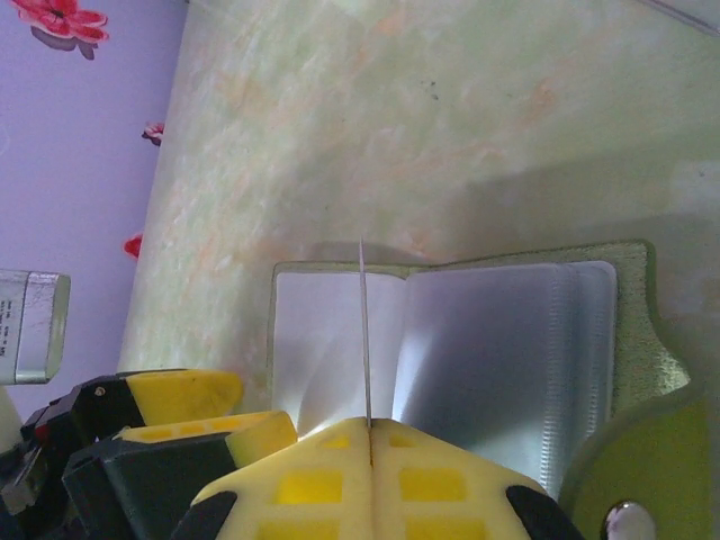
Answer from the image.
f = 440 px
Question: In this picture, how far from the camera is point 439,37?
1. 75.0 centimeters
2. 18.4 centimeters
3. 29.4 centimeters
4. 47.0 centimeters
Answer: 2

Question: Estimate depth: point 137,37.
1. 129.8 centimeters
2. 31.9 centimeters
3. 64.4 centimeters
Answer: 3

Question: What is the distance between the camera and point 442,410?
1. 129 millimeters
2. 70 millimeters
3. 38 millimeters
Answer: 1

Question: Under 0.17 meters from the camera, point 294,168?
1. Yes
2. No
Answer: 2

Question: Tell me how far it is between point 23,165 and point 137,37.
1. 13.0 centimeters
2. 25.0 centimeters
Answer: 2

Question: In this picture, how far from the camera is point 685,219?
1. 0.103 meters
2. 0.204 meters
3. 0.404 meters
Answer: 1

